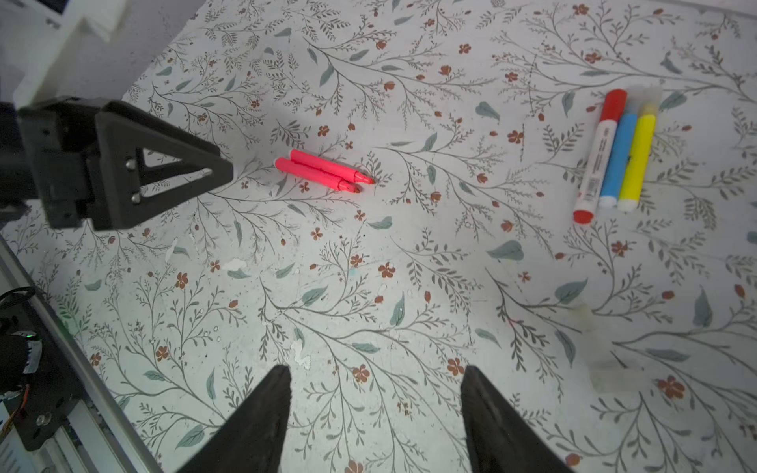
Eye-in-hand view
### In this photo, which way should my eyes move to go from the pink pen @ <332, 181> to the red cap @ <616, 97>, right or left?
right

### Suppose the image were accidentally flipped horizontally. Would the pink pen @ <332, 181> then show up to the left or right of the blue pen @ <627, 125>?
right

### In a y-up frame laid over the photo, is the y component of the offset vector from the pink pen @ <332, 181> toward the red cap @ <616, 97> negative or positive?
positive

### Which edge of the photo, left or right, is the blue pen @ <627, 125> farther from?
left

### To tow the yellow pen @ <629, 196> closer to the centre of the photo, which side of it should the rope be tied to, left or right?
left

